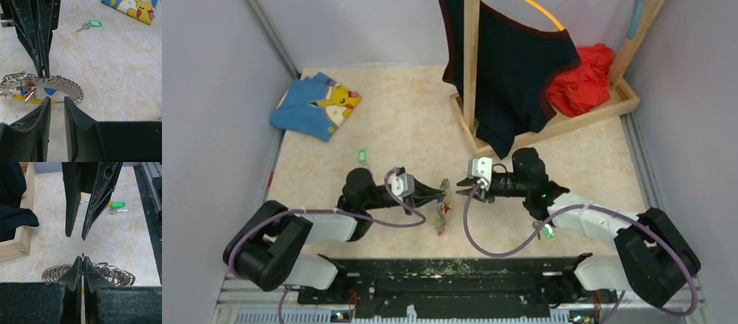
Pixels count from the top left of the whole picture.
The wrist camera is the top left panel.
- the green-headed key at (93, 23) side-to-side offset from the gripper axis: 10.9 centimeters right.
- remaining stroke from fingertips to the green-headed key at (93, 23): 33.6 centimeters.
